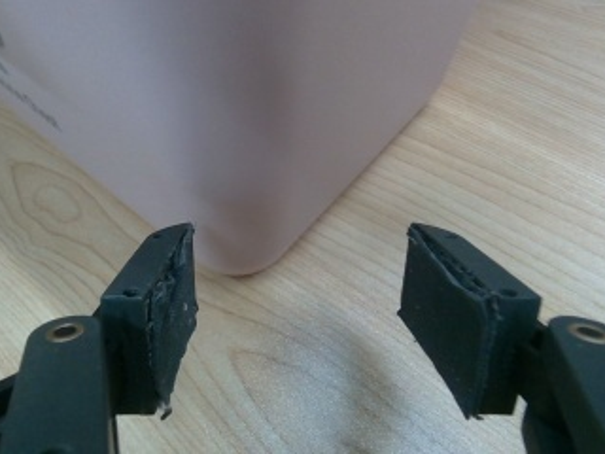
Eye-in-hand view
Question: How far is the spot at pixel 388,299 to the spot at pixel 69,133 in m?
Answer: Taking depth into account, the spot at pixel 388,299 and the spot at pixel 69,133 are 0.128 metres apart.

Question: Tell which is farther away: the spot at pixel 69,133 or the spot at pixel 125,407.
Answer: Looking at the spot at pixel 69,133 and the spot at pixel 125,407, the one further back is the spot at pixel 69,133.

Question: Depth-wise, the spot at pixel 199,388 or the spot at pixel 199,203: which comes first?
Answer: Between the spot at pixel 199,203 and the spot at pixel 199,388, the nearer to the camera turns out to be the spot at pixel 199,203.

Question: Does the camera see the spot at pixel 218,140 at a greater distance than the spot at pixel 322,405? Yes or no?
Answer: No.

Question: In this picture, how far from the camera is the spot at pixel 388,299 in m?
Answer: The depth of the spot at pixel 388,299 is 0.141 metres.

